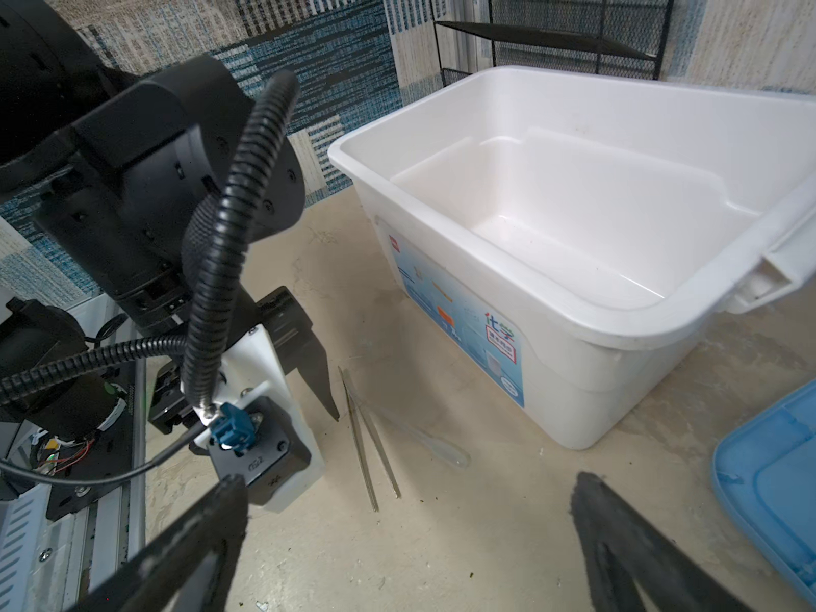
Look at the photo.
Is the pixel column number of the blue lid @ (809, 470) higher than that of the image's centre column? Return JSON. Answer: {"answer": "yes"}
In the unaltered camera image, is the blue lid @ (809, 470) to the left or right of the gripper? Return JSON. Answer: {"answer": "right"}
